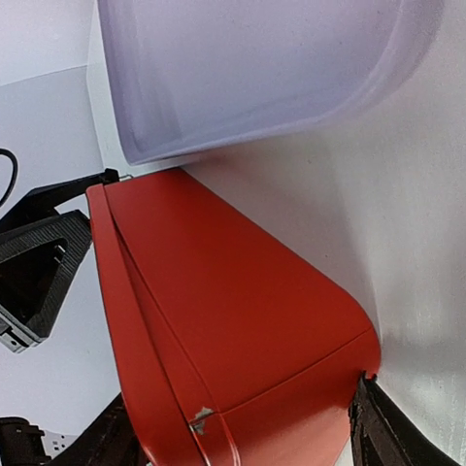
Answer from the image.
Is the tray at (239, 68) left or right of the gripper, and by how much? -> left by 0.3cm
After going 3cm forward, am I still short of the tray at (239, 68)? Write 1 for yes and 0 for no. -> 1
How far to go forward till I'm level with the box at (219, 311)? -> around 1.7cm
Tell me if the tool tip is pointed at the box at (219, 311) with no more than 4cm of miss. Write 1 for yes and 0 for no. -> 1
